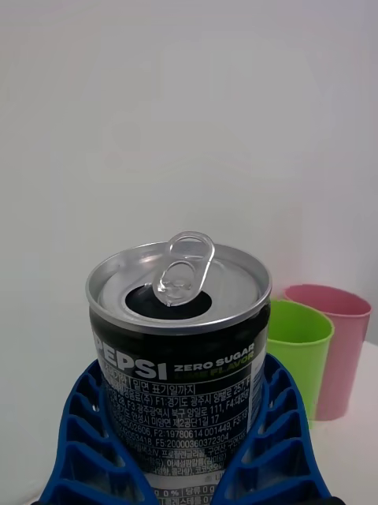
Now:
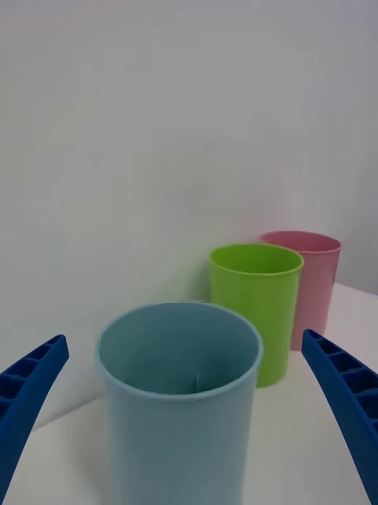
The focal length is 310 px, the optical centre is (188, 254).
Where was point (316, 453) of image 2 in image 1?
out of view
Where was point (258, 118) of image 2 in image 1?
[290, 169]
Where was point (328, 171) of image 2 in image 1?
[356, 223]
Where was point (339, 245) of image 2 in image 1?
[369, 308]
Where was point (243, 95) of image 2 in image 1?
[276, 146]
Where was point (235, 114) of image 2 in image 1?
[267, 164]
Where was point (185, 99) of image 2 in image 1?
[217, 149]
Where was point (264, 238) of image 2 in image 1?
[288, 293]
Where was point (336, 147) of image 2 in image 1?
[366, 198]
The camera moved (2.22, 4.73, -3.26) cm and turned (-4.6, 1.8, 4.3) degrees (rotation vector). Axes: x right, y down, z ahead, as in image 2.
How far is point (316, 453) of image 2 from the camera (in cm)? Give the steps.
In image 1: out of view, so can't triangulate
Estimated depth ≈ 43.0 cm
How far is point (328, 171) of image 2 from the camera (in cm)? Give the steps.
In image 1: (356, 223)
Lens distortion: small
With the camera's turn undone = (356, 223) rotated by (4.6, -1.8, -4.3) degrees = (342, 186)
Disparity in y = 186 - 171 = 15 px
Pixels from centre = 186 - 254 = -68 px
Depth = (focal length * move down - pixels from centre * move ahead) / disparity = (310 * 4.73 - (-68) * (-3.26)) / 15 = (1466.3 - 221.68) / 15 = 1244.62 / 15 = 83.0 cm
